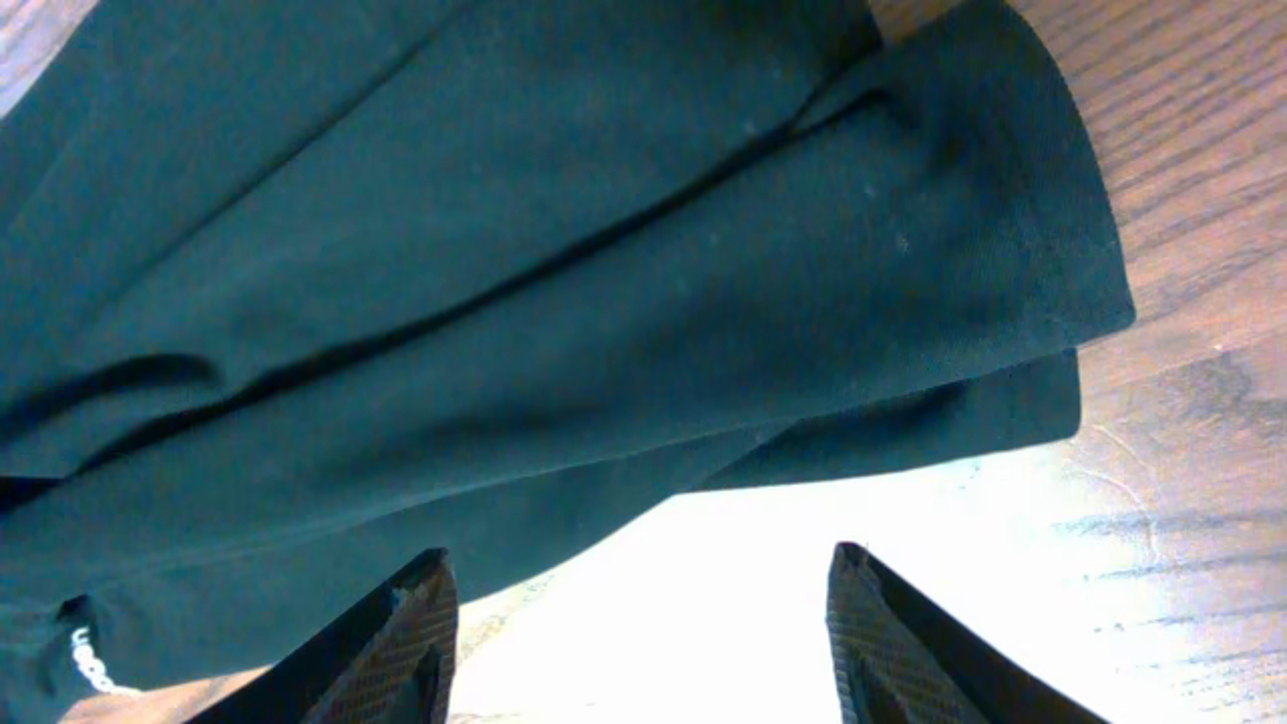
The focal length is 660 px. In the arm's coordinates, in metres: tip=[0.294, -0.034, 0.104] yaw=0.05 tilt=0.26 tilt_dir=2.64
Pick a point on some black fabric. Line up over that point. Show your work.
Black fabric: at (479, 270)
Where the gripper would land: (721, 369)
Error right in the image ~ -0.081 m
Error up in the image ~ 0.027 m
Image right, in the arm's axes = (cos(yaw), sin(yaw)) = (cos(0.05), sin(0.05)) = (0.999, 0.050)
Image up, in the arm's axes = (-sin(yaw), cos(yaw)) = (-0.050, 0.999)
Move = error right * image right + error up * image up = -0.081 * (0.999, 0.050) + 0.027 * (-0.050, 0.999) = (-0.082, 0.023) m
Goal = tip + move = (0.294, -0.034) + (-0.082, 0.023) = (0.212, -0.011) m
Length of the move = sqrt((-0.082)**2 + 0.023**2) = 0.085 m
Already lined up (within 0.02 m)? 0.085 >= 0.02, so no
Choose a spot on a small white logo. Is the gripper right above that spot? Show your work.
Small white logo: at (91, 664)
Where the gripper would land: (721, 369)
Error right in the image ~ -0.293 m
Error up in the image ~ -0.171 m
Image right, in the arm's axes = (cos(yaw), sin(yaw)) = (cos(0.05), sin(0.05)) = (0.999, 0.050)
Image up, in the arm's axes = (-sin(yaw), cos(yaw)) = (-0.050, 0.999)
Move = error right * image right + error up * image up = -0.293 * (0.999, 0.050) + (-0.171) * (-0.050, 0.999) = (-0.284, -0.185) m
Goal = tip + move = (0.294, -0.034) + (-0.284, -0.185) = (0.010, -0.219) m
Length of the move = sqrt((-0.284)**2 + (-0.185)**2) = 0.339 m
Lined up (within 0.02 m)? 0.339 >= 0.02, so no
